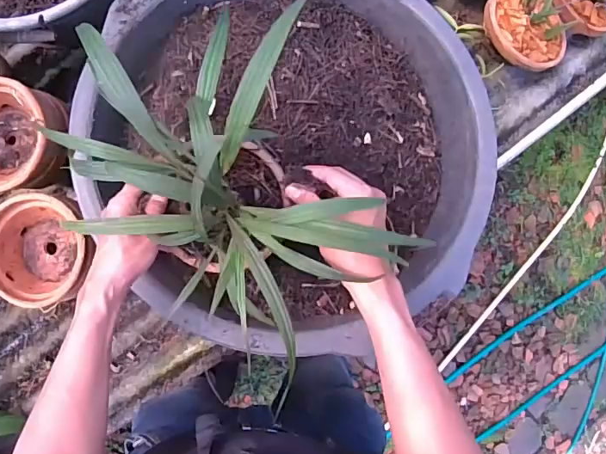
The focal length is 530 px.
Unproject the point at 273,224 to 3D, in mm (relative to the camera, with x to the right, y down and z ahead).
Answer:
(-27, -2, 484)

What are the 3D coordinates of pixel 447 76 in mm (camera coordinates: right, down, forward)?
(201, -206, 680)

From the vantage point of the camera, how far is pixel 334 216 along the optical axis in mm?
490

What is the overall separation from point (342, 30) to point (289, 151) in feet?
0.653

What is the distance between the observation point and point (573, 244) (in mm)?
1474

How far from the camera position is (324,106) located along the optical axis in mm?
696

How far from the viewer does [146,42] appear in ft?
2.228

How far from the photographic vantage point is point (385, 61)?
72.1cm

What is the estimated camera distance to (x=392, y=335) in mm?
472

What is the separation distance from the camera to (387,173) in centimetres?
71.4

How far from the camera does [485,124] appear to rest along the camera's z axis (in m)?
0.659

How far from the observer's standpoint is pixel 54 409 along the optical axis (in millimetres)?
410

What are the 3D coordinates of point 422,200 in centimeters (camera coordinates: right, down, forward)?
(16.7, -4.0, 72.6)
